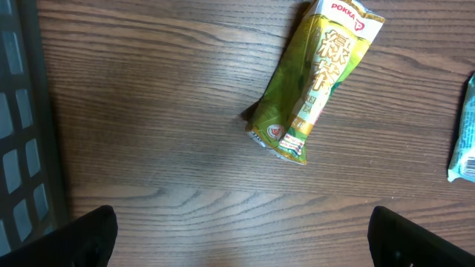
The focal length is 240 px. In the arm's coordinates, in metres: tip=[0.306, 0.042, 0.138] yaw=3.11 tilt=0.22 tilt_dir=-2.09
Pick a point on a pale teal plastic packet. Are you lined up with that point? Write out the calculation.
Pale teal plastic packet: at (462, 163)
Going straight down, the gripper lands at: (222, 129)
Gap right in the image ≈ 0.272 m
Gap up in the image ≈ -0.042 m
Image right, in the arm's axes = (cos(yaw), sin(yaw)) = (cos(3.11), sin(3.11)) = (-1.000, 0.032)
Image up, in the arm's axes = (-sin(yaw), cos(yaw)) = (-0.032, -1.000)
Move = gap right × image right + gap up × image up = 0.272 × (-1.000, 0.032) + (-0.042) × (-0.032, -1.000) = (-0.271, 0.051) m
Target = tip + move = (0.306, 0.042) + (-0.271, 0.051) = (0.035, 0.093) m
Length of the move = √((-0.271)² + 0.051²) = 0.276 m
Lined up (within 0.02 m)? 0.276 ≥ 0.02, so no
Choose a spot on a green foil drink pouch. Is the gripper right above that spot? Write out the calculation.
Green foil drink pouch: at (335, 33)
Going straight down, the gripper lands at: (222, 129)
Gap right in the image ≈ 0.080 m
Gap up in the image ≈ 0.084 m
Image right, in the arm's axes = (cos(yaw), sin(yaw)) = (cos(3.11), sin(3.11)) = (-1.000, 0.032)
Image up, in the arm's axes = (-sin(yaw), cos(yaw)) = (-0.032, -1.000)
Move = gap right × image right + gap up × image up = 0.080 × (-1.000, 0.032) + 0.084 × (-0.032, -1.000) = (-0.083, -0.081) m
Target = tip + move = (0.306, 0.042) + (-0.083, -0.081) = (0.223, -0.039) m
Length of the move = √((-0.083)² + (-0.081)²) = 0.116 m
Lined up (within 0.02 m)? 0.116 ≥ 0.02, so no
